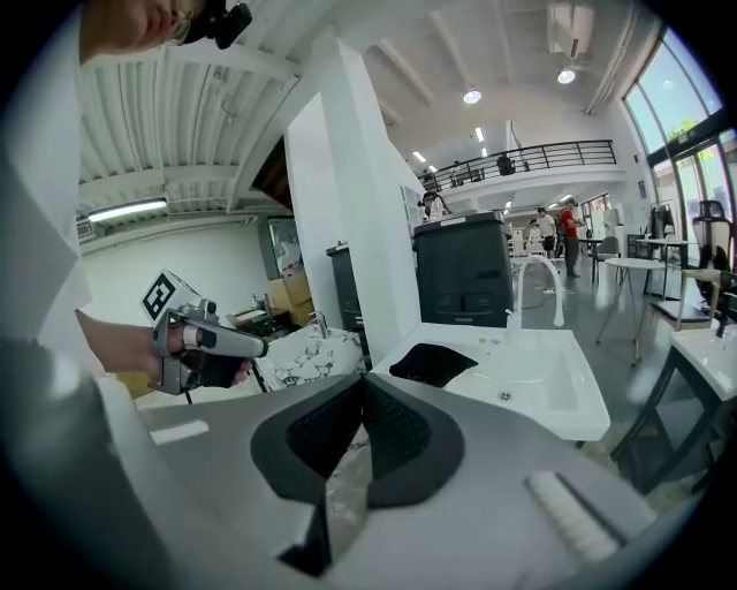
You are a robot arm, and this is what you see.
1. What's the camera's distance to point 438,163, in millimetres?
4658 mm
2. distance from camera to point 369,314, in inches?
34.7 in
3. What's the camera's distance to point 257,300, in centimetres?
201.8 cm
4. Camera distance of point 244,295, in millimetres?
3211 mm
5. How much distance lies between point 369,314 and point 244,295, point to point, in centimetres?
343.1 cm
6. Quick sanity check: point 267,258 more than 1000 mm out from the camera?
yes
